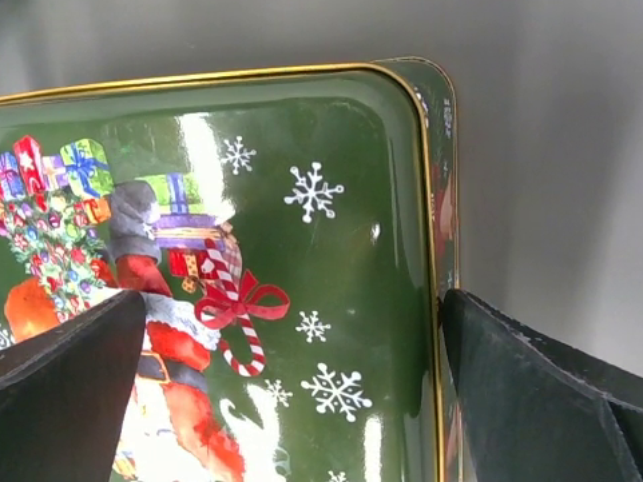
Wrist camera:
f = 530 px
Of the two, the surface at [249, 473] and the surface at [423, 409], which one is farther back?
The surface at [249, 473]
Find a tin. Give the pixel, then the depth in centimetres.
[281, 241], 12 centimetres
